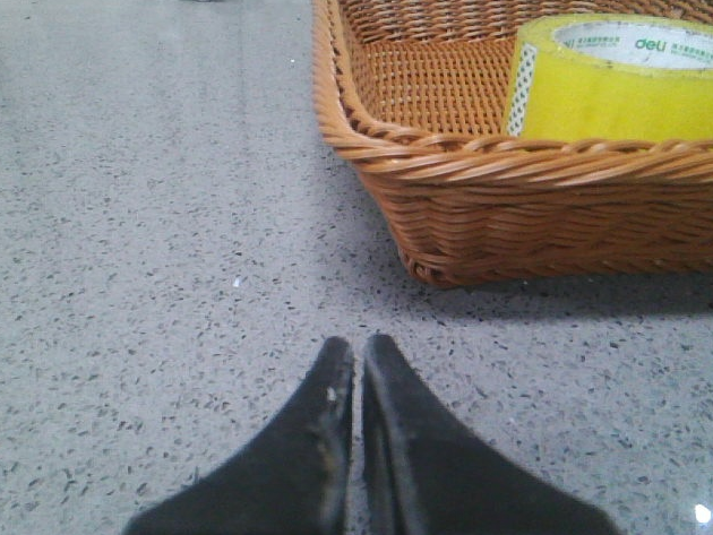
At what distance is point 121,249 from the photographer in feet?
0.740

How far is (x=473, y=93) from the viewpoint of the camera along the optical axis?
342 millimetres

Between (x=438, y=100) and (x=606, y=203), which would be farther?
(x=438, y=100)

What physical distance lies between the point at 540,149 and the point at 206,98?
0.266m

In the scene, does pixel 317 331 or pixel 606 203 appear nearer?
pixel 606 203

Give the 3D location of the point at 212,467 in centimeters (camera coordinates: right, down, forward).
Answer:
(-3.8, 5.2, 15.0)

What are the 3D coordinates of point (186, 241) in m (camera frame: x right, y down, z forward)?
(-0.070, -0.011, 0.230)

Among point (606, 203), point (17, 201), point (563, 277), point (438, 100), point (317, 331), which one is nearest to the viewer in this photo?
point (606, 203)

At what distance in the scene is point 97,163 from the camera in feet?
0.930

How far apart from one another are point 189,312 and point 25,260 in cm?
7.6

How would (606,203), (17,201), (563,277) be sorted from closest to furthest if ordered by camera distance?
(606,203), (563,277), (17,201)

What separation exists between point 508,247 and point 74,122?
268 millimetres

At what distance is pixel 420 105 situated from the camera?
0.329 m

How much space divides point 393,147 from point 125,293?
4.59 inches

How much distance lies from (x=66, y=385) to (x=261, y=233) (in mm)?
94

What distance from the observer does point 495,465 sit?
69 millimetres

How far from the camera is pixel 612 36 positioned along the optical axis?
0.275m

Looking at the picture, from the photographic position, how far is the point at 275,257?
22.2cm

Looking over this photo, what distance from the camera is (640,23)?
273mm

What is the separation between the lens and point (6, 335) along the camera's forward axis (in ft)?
0.614

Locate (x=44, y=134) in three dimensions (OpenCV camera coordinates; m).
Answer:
(-0.174, -0.075, 0.311)

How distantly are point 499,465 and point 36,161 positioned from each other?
29.2 cm

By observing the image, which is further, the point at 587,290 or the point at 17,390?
the point at 587,290
